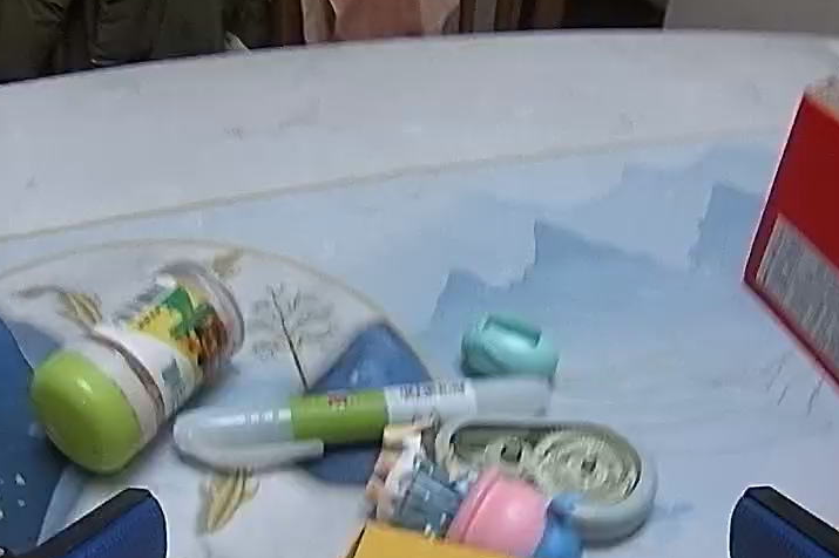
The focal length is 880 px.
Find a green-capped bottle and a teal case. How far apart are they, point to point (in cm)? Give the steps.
Green-capped bottle: at (135, 374), depth: about 28.6 cm
Teal case: at (507, 346), depth: about 34.7 cm
Gap across the image: about 13.0 cm
Depth gap = 34.7 - 28.6 = 6.1 cm
Distance = sqrt(gap across the image^2 + depth gap^2) = sqrt(13.0^2 + 6.1^2) = 14.4 cm
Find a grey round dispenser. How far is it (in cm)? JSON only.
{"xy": [553, 460], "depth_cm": 31.0}
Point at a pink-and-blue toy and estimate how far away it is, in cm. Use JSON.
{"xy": [513, 511], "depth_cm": 26.9}
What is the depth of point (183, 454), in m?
0.309
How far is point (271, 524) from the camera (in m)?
0.290
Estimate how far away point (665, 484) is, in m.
0.323
